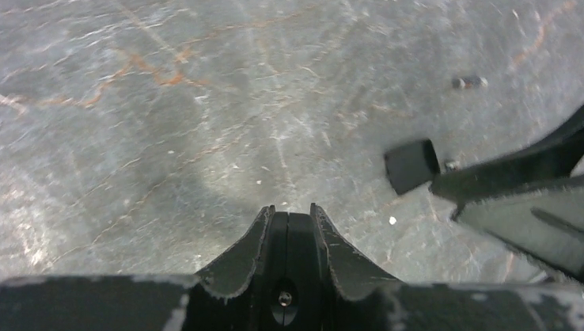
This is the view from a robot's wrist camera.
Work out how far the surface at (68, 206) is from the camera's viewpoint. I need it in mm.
The z-distance from the camera to the surface at (68, 206) is 190 mm.
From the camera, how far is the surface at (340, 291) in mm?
The camera is separated from the surface at (340, 291) by 61 mm.
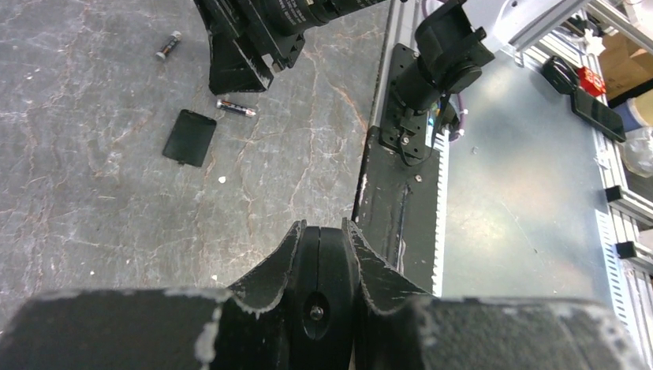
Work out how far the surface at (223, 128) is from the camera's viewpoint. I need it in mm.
The z-distance from the camera to the surface at (223, 128) is 373 mm.
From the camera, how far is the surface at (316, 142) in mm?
The camera is separated from the surface at (316, 142) by 416 mm.
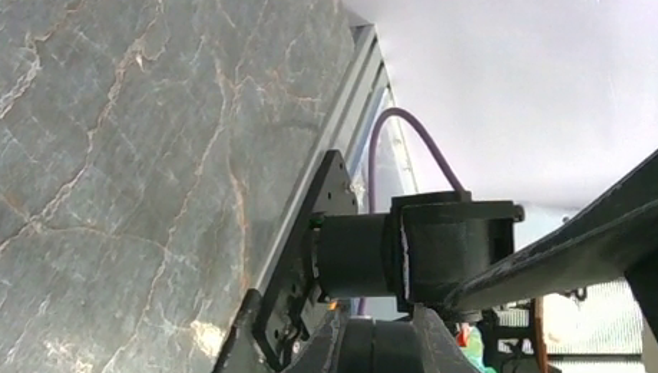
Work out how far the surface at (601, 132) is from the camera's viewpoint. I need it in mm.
The z-distance from the camera to the surface at (601, 132) is 695 mm.
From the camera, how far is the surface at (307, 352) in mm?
The camera is separated from the surface at (307, 352) by 111 mm.
